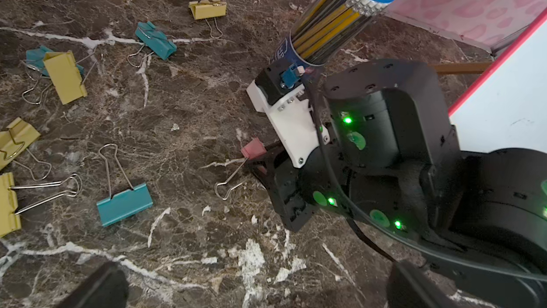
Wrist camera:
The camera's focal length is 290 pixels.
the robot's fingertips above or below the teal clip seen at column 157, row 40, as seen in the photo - below
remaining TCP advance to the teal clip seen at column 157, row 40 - 317 mm
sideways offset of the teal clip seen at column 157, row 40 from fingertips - 129 mm to the left
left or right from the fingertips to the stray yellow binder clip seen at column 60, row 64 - left
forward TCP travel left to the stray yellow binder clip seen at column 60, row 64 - 228 mm
